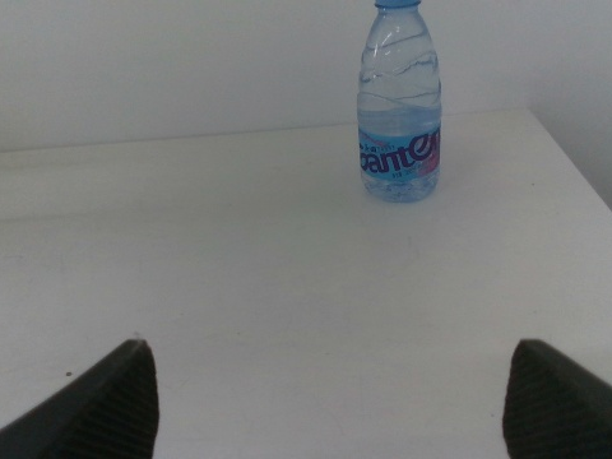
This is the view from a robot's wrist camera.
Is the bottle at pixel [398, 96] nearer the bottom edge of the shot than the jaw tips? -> no
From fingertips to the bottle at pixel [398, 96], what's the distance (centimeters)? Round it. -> 34 cm
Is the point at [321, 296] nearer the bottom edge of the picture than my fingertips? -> no
